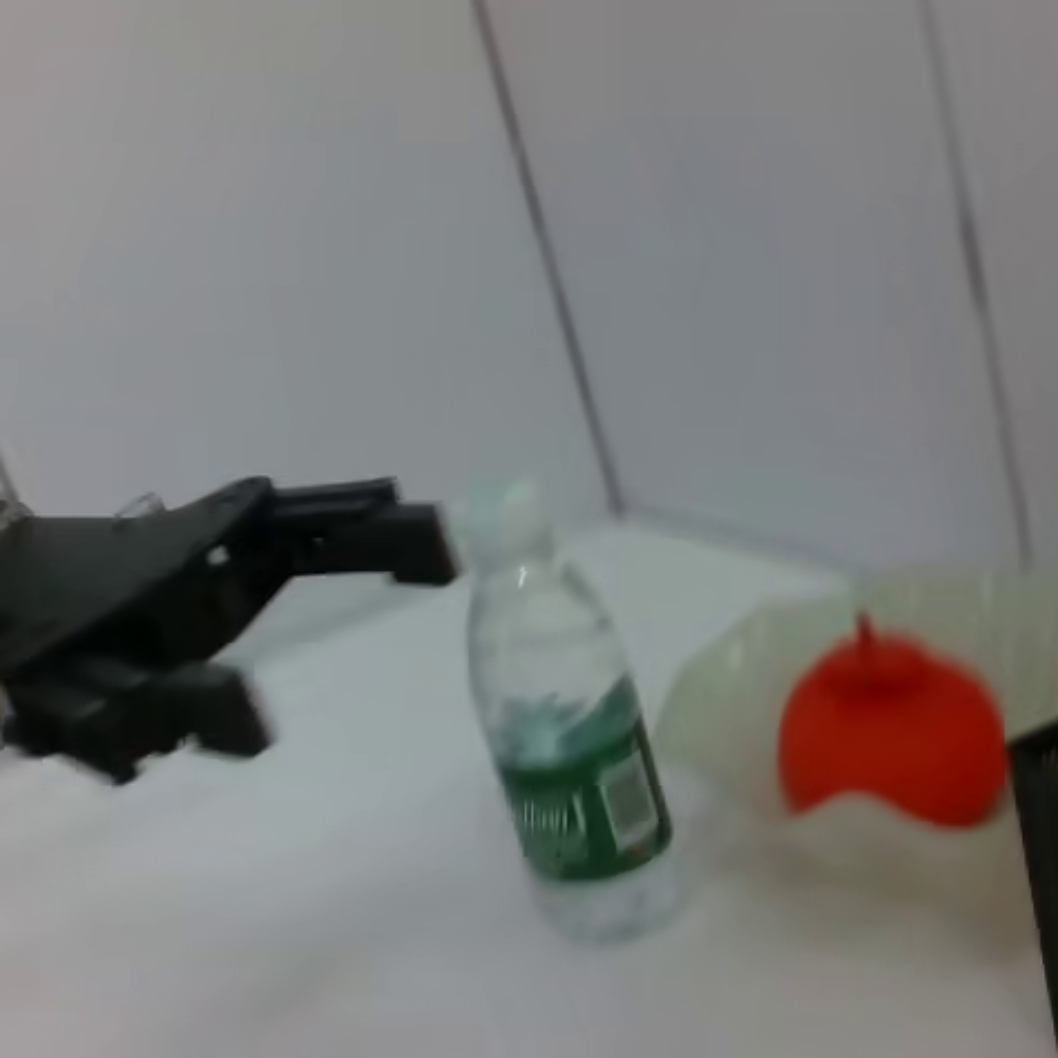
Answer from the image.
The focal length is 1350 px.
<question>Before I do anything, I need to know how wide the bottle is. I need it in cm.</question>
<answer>about 5.6 centimeters</answer>
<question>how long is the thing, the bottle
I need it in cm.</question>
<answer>about 17.6 centimeters</answer>
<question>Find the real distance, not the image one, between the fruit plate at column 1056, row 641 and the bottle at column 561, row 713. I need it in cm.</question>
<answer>about 23.2 centimeters</answer>
